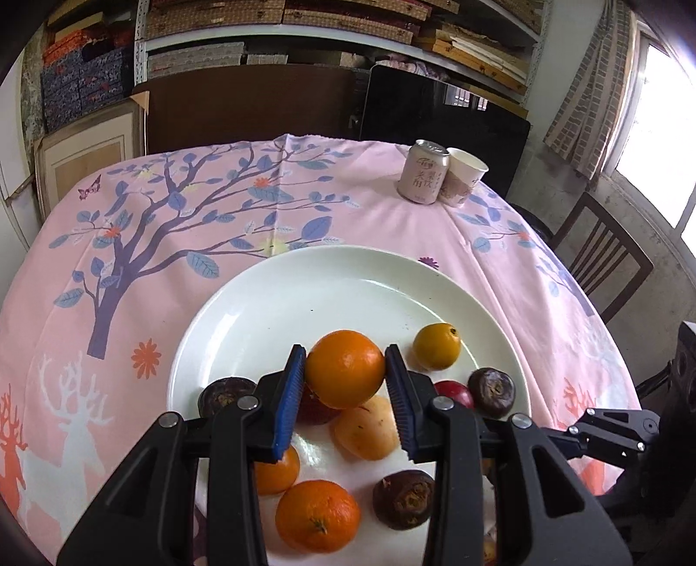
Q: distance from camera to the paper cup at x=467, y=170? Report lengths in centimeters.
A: I'd estimate 34.7 centimeters.
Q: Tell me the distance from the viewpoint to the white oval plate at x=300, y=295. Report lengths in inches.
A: 8.6 inches or so.
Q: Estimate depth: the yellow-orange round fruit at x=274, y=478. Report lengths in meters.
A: About 0.106 meters from the camera.
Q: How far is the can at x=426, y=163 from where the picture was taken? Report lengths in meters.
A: About 0.341 meters from the camera.
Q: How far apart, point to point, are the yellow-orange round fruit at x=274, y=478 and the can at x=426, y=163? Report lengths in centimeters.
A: Roughly 39.0 centimeters.
